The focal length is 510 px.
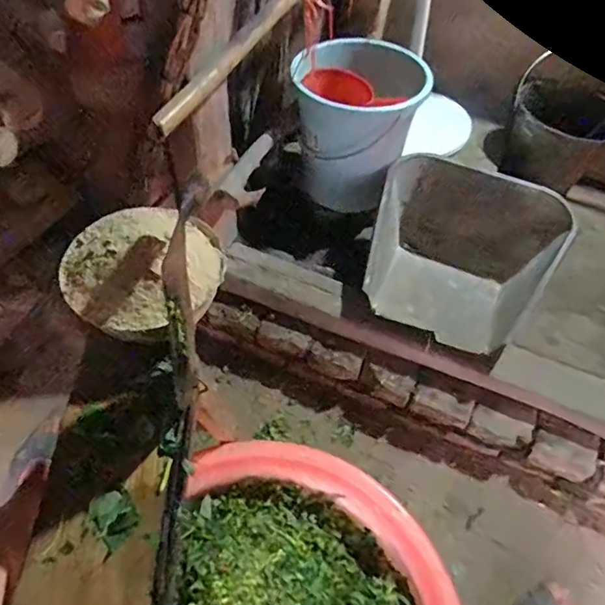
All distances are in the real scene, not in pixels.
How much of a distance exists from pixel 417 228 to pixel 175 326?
3.316 ft

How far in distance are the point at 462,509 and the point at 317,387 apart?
1.272 feet

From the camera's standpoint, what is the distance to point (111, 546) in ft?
1.749

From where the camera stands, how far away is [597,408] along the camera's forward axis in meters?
1.052

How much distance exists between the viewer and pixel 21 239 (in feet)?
2.888

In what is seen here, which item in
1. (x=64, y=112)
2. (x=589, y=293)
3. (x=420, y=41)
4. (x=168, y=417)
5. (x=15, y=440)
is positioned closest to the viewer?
(x=168, y=417)

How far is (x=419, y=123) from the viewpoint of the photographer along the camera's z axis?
1.558 metres

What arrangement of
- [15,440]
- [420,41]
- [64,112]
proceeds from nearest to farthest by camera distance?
[64,112], [15,440], [420,41]

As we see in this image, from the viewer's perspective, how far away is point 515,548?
1.015 meters

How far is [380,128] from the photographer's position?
3.804 ft

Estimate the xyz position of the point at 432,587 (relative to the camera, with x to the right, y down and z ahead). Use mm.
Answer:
(198, 433, 776)

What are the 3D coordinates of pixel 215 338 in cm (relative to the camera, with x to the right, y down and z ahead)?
(-19.6, 8.1, 115.1)

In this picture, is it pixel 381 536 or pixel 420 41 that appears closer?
pixel 381 536

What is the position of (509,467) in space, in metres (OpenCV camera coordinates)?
(0.422, 0.337, 1.044)

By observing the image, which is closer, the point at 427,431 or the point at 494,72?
the point at 427,431

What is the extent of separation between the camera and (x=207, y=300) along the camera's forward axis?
63.6 cm

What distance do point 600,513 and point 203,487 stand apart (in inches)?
31.70

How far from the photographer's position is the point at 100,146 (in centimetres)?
86.3

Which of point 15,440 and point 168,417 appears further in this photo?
point 15,440

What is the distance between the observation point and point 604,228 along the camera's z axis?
5.187 ft

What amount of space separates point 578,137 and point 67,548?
1626 millimetres

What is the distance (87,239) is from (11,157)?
22.6 cm

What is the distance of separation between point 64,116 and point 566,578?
3.969 ft
